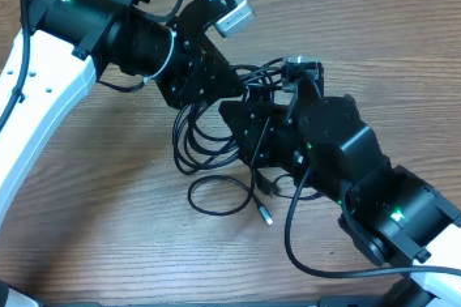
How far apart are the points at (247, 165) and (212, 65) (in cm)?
13.2
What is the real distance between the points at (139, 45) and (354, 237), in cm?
27.2
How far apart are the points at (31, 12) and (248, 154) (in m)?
0.291
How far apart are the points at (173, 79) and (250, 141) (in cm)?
13.6
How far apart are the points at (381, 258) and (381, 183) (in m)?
0.072
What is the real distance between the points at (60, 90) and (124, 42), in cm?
8.5
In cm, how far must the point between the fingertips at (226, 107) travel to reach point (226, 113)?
1.2
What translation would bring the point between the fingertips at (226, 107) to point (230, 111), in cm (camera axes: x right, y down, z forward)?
0.4, 0.4, -1.4
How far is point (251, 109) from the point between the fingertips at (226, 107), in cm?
6.0
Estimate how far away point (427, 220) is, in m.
0.532
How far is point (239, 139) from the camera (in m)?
0.702
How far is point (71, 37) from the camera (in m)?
0.472
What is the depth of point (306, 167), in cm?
62.1
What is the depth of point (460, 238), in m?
0.516
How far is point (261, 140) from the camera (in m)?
0.646
